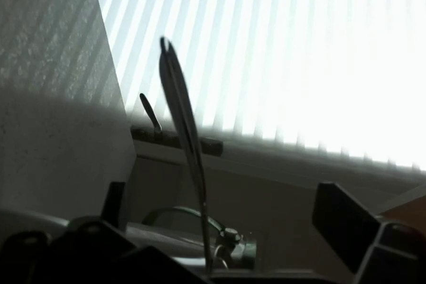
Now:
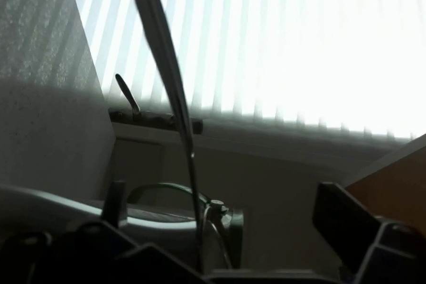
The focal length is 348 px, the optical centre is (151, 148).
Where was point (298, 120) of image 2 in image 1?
[320, 147]
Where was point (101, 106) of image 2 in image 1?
[124, 125]
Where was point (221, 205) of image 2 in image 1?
[235, 234]
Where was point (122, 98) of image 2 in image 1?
[144, 116]
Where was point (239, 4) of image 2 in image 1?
[264, 29]
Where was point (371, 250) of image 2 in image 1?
on the gripper
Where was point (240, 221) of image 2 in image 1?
[253, 253]
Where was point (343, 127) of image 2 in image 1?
[366, 156]
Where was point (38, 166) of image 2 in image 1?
[63, 187]
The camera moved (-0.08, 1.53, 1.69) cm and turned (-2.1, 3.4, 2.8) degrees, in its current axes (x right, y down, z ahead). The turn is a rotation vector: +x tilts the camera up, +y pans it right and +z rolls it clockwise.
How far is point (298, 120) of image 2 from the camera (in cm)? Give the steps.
In image 1: (320, 147)
Lens distortion: small
With the camera's turn undone = (320, 147) rotated by (2.1, -3.4, -2.8) degrees = (295, 127)
Disparity in y = 127 - 120 = 7 px, too small to triangulate
Depth: about 85.5 cm
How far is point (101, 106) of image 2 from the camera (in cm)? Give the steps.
In image 1: (124, 125)
Lens distortion: small
With the camera's turn undone = (124, 125) rotated by (2.1, -3.4, -2.8) degrees = (102, 114)
Disparity in y = 114 - 106 = 8 px, too small to triangulate
Depth: about 57.2 cm
